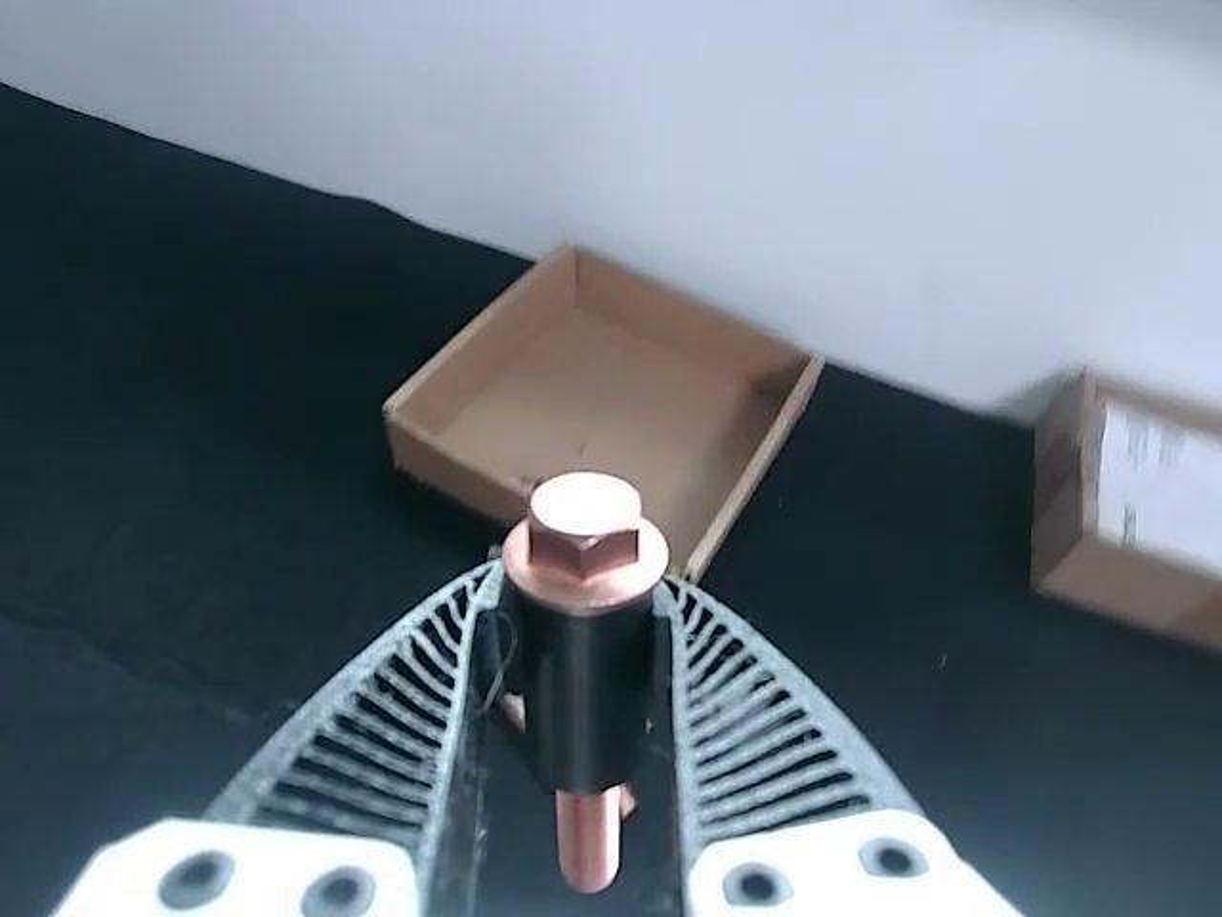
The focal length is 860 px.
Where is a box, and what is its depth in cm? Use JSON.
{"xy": [592, 367], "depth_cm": 47.6}
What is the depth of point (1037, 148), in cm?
39.2
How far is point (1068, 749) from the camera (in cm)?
37.2
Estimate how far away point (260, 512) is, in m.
0.40
